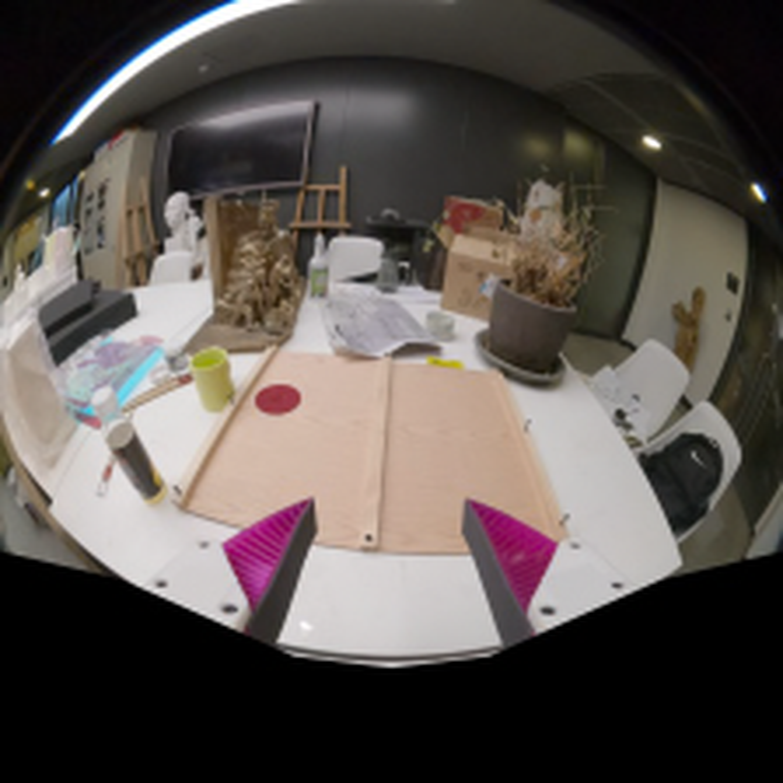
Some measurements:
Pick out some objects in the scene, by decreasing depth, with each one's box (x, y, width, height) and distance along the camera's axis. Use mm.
- cardboard box: [437, 196, 66, 52]; 1909 mm
- white chair: [325, 238, 60, 45]; 1794 mm
- white chair: [150, 252, 42, 35]; 1547 mm
- cardboard box: [440, 234, 70, 88]; 943 mm
- spray bottle: [308, 234, 21, 63]; 940 mm
- newspaper sheet: [322, 287, 118, 70]; 892 mm
- gray plant pot: [489, 283, 88, 91]; 670 mm
- red round disc: [255, 385, 46, 31]; 561 mm
- wooden board: [182, 353, 384, 203]; 486 mm
- yellow-green cup: [192, 346, 42, 66]; 470 mm

